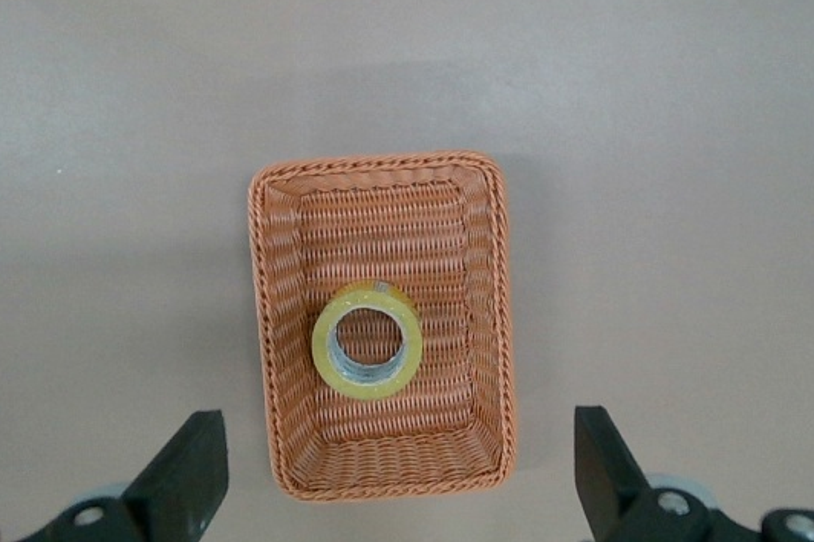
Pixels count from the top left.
### I need the length of the wicker basket at (416, 222). Answer in cm. Answer in JSON.
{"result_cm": 34.2}

